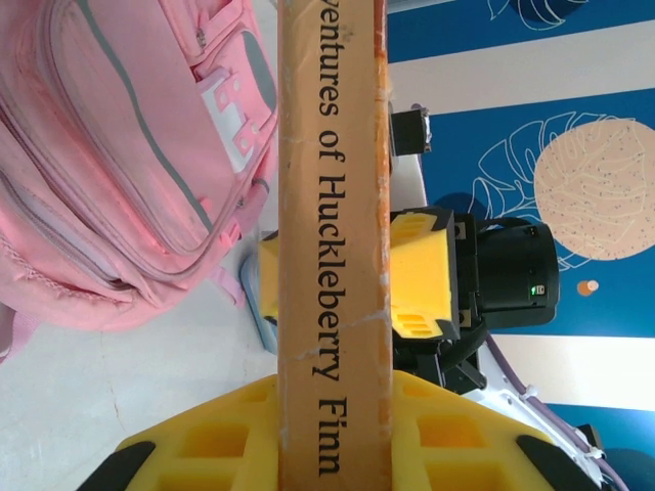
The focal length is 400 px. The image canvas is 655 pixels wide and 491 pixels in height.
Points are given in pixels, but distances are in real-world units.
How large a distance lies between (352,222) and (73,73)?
27.7cm

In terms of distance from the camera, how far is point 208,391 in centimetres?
50.5

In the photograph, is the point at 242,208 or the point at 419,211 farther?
the point at 242,208

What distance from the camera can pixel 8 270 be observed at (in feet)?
0.78

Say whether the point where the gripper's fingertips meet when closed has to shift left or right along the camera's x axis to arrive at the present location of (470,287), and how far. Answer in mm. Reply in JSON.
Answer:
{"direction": "right", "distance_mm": 73}

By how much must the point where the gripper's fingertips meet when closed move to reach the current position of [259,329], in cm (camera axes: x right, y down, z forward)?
(-11.0, 9.9, 54.1)

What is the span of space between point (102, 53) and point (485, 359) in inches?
15.03

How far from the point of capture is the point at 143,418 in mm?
399

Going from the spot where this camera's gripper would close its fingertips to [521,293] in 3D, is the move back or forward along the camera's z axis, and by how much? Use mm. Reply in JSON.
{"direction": "forward", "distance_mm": 163}

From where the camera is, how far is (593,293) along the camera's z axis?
69.3 cm

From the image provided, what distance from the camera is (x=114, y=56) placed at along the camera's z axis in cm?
29.5

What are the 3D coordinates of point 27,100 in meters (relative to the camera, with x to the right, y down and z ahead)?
(-0.176, -0.084, 0.233)

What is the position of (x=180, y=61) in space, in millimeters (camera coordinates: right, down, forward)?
(-139, -173, 377)

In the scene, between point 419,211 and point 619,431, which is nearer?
point 419,211

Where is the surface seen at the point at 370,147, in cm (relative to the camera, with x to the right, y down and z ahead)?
(0.7, -1.6, 6.6)

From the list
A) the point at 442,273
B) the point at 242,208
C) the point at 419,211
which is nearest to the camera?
the point at 442,273

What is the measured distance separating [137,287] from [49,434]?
0.428ft

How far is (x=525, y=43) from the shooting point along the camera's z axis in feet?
2.33

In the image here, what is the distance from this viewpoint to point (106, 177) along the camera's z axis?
0.29 m

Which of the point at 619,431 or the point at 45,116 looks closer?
the point at 45,116

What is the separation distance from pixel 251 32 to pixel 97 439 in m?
0.47

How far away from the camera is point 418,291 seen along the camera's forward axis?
0.471 feet

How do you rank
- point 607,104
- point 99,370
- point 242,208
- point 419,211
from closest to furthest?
1. point 419,211
2. point 99,370
3. point 242,208
4. point 607,104

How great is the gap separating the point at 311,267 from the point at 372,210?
13 millimetres

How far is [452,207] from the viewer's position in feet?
2.48

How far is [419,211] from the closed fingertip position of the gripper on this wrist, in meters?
0.12
